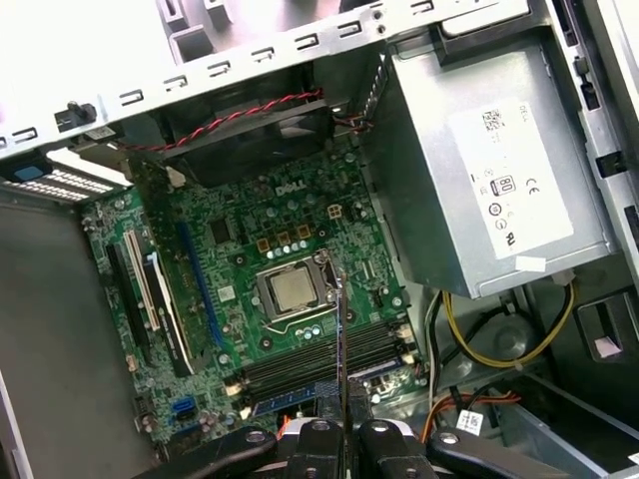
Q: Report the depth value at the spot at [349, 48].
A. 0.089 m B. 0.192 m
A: B.
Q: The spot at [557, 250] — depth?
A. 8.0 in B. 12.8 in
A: A.
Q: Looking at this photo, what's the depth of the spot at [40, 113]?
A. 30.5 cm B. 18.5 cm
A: B.
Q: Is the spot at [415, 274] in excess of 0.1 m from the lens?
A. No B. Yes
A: B.
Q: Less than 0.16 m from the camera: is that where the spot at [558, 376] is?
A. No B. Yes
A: A.
